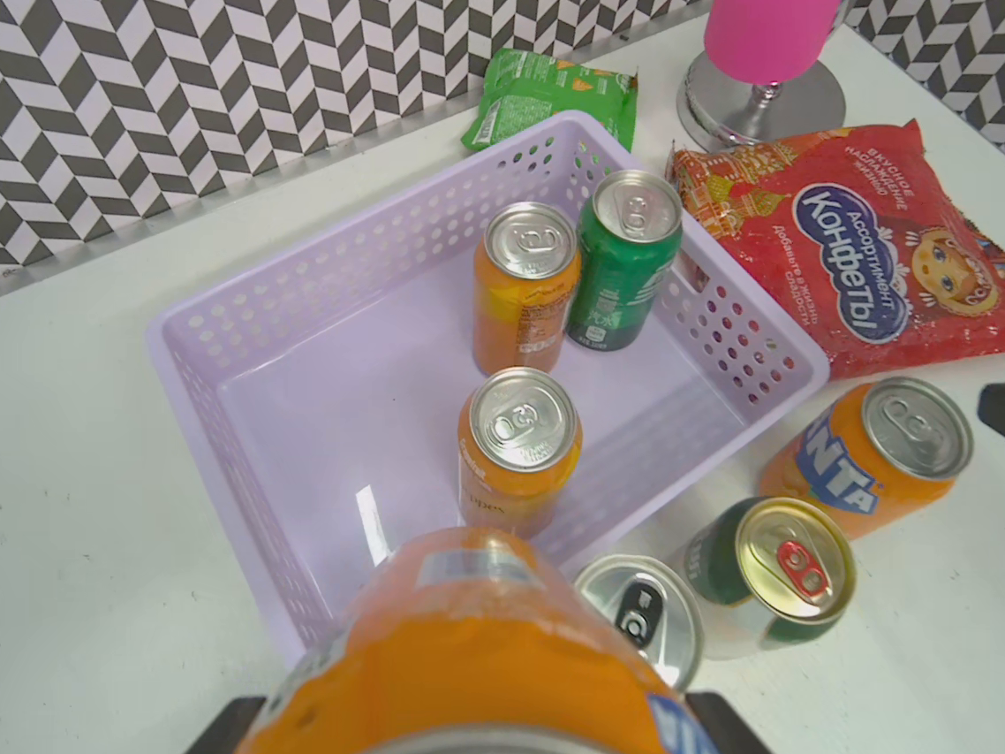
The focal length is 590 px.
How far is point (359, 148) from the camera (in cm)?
55.0
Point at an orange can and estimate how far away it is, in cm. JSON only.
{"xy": [517, 430], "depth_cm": 30.4}
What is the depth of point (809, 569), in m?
0.277
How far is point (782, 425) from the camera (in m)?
0.433
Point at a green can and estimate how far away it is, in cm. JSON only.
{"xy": [629, 223], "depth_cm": 36.2}
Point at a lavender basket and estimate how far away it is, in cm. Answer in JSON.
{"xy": [317, 370], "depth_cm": 44.3}
